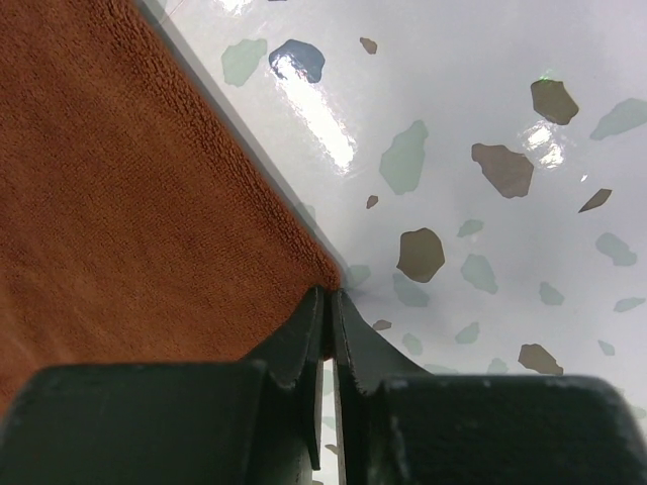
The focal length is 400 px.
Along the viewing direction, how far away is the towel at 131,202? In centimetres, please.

Around 14.4 centimetres.

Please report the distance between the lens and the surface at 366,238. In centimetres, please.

Roughly 13.5 centimetres.

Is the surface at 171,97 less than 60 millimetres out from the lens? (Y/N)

N.

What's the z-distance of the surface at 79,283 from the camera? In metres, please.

It's about 0.172 metres away.

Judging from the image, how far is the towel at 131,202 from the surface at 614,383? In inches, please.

I get 7.4 inches.

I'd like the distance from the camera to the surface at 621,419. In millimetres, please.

It's 32 millimetres away.

